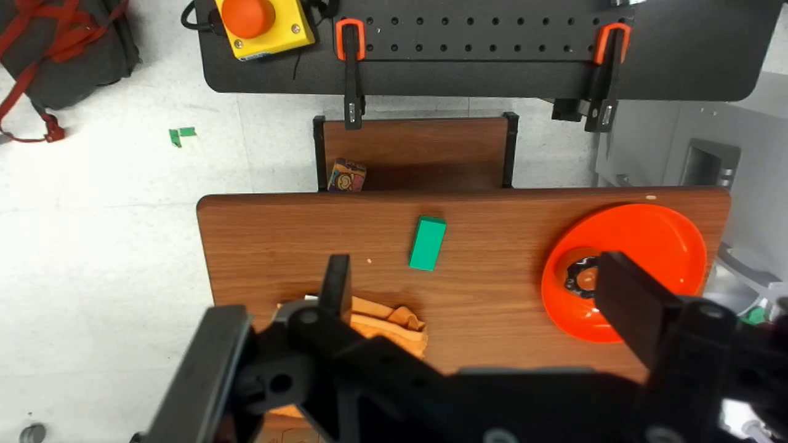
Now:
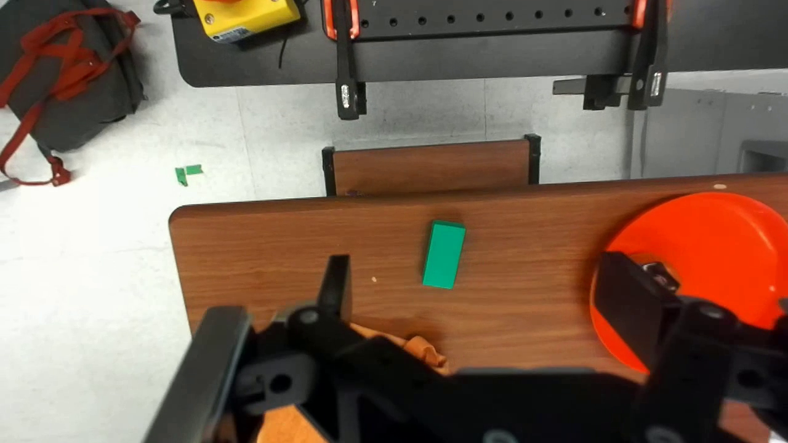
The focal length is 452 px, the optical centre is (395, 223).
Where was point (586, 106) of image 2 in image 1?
[554, 115]
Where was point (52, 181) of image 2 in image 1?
[46, 138]
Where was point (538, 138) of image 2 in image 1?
[516, 116]
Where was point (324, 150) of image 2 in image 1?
[315, 119]
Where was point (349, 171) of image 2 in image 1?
[338, 140]
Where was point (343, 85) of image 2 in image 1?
[351, 102]
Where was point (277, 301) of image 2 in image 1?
[288, 276]
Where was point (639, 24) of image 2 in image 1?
[599, 62]
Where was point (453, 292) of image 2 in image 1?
[433, 272]
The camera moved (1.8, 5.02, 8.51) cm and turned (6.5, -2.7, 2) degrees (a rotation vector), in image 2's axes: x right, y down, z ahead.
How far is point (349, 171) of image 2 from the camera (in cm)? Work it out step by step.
In image 1: (338, 140)
Lens distortion: small
Corrected for the turn = (338, 140) rotated by (-6.5, 2.7, -2) degrees = (358, 194)
Disparity in y = 194 - 171 = 23 px
Pixels from centre = 194 - 223 = -29 px
Depth = (focal length · move down - pixels from centre · move ahead) / disparity = (452 · 5.02 - (-29) · 8.51) / 23 = (2269.04 - (-246.79)) / 23 = 2515.83 / 23 = 109.4 cm
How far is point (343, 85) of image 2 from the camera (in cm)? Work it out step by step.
In image 1: (351, 102)
Lens distortion: small
Corrected for the turn = (351, 102) rotated by (-6.5, 2.7, -2) degrees = (370, 157)
Disparity in y = 157 - 85 = 72 px
Pixels from centre = 157 - 223 = -66 px
Depth = (focal length · move down - pixels from centre · move ahead) / disparity = (452 · 5.02 - (-66) · 8.51) / 72 = (2269.04 - (-561.66)) / 72 = 2830.7 / 72 = 39.3 cm
